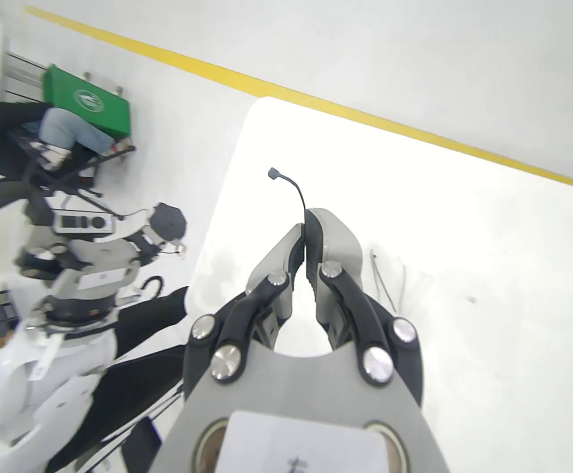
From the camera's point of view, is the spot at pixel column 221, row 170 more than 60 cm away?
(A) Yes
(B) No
A

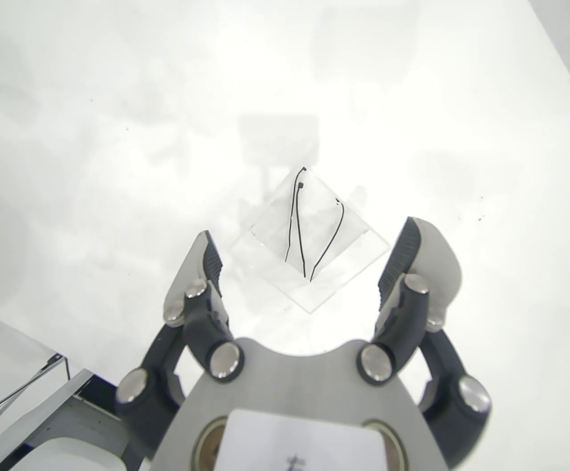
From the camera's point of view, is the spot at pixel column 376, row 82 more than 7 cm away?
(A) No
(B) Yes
B

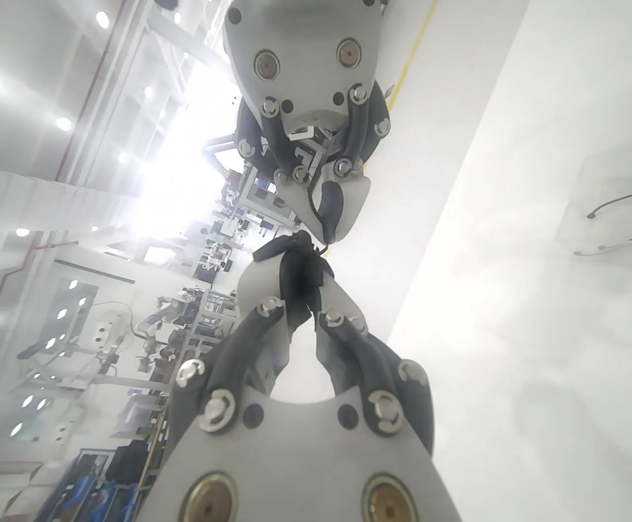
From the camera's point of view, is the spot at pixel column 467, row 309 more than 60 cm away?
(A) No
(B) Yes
A

